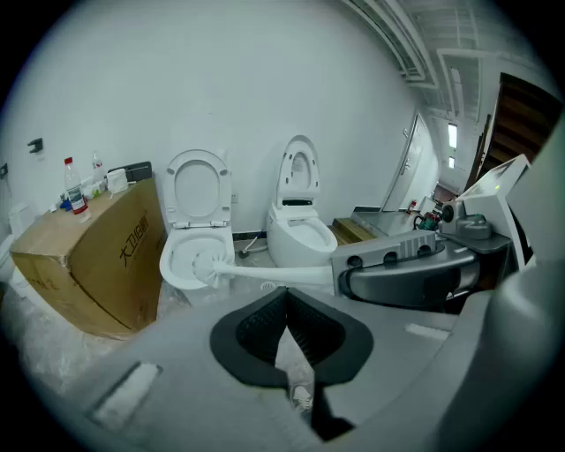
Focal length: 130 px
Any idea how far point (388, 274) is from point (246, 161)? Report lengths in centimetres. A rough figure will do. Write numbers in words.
one hundred five centimetres
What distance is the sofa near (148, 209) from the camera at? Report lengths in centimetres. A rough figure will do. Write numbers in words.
not in this picture
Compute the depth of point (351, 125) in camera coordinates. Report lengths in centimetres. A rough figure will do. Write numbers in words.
one hundred seven centimetres
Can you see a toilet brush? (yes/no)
yes
